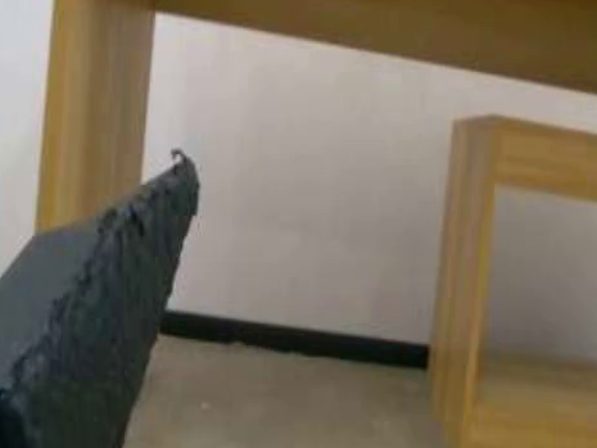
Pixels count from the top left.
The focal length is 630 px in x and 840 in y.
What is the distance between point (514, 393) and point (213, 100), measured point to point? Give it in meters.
0.88 m.

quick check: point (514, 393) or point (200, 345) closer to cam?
Point (514, 393).

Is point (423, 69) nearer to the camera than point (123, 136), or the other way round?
Point (123, 136).

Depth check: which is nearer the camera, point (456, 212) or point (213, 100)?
Point (456, 212).

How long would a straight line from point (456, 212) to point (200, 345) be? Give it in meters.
0.65 m.

